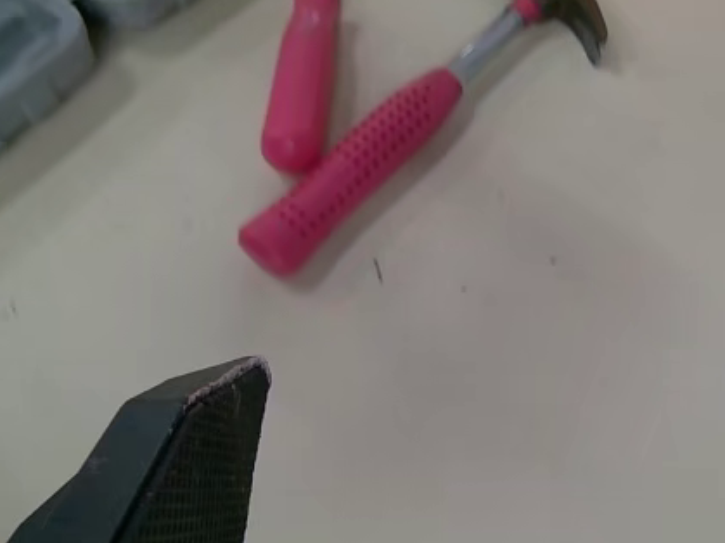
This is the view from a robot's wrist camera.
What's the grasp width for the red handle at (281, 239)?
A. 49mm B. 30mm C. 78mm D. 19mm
D
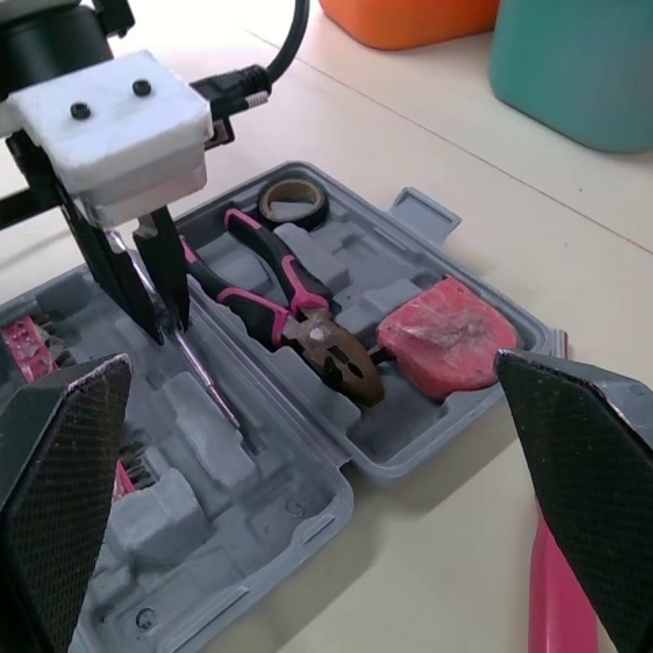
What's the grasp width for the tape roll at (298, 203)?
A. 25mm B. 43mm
B
